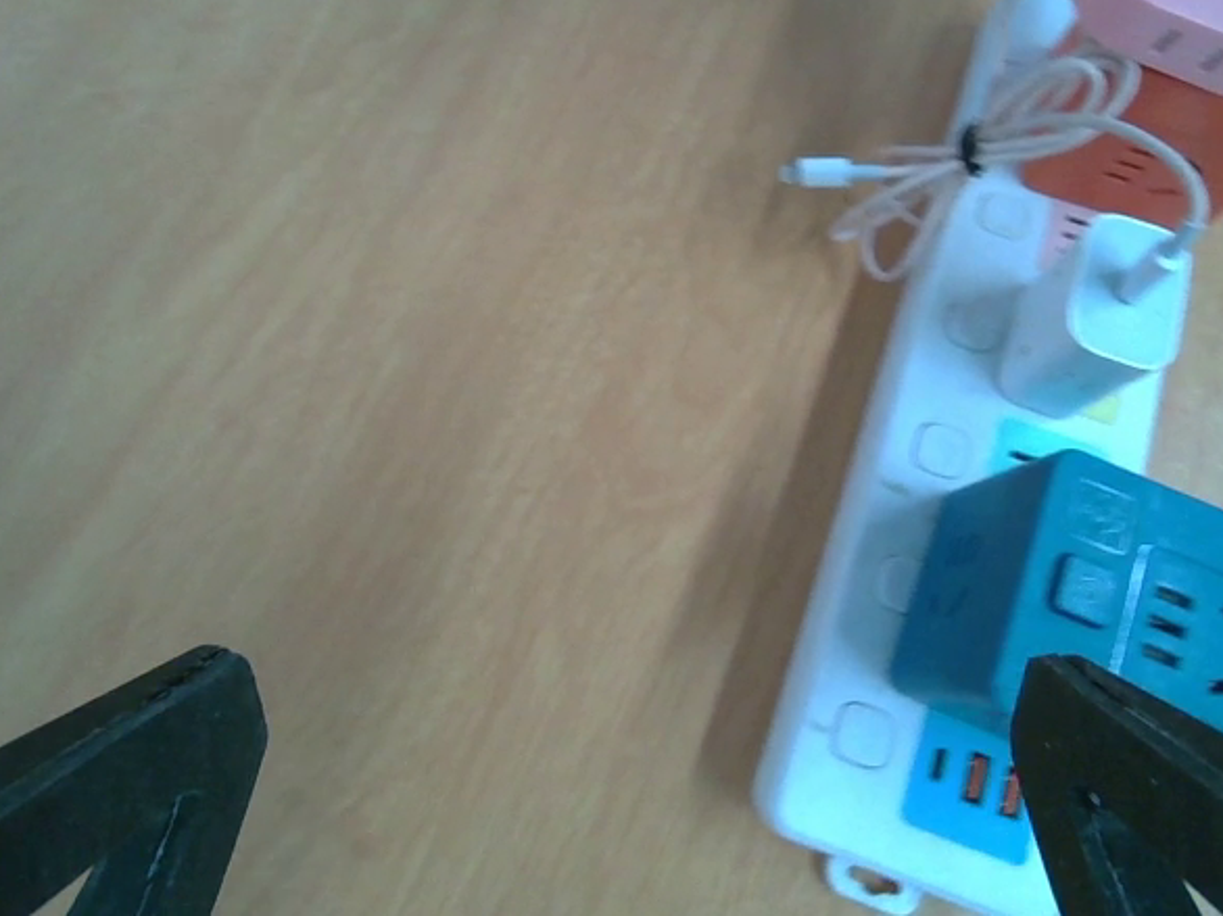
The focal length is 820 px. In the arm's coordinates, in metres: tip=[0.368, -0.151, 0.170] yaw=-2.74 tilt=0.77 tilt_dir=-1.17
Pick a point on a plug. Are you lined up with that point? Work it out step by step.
Plug: at (1084, 341)
Spot straight below the gripper: (638, 686)
Gap right in the image ~ 0.111 m
Gap up in the image ~ 0.084 m
Image right, in the arm's axes = (cos(yaw), sin(yaw)) = (cos(-2.74), sin(-2.74)) = (-0.920, -0.391)
Image up, in the arm's axes = (-sin(yaw), cos(yaw)) = (0.391, -0.920)
Move = gap right * image right + gap up * image up = 0.111 * (-0.920, -0.391) + 0.084 * (0.391, -0.920) = (-0.069, -0.121) m
Goal = tip + move = (0.368, -0.151) + (-0.069, -0.121) = (0.299, -0.272) m
Length of the move = sqrt((-0.069)**2 + (-0.121)**2) = 0.139 m
Lined up (within 0.02 m)? 0.139 >= 0.02, so no
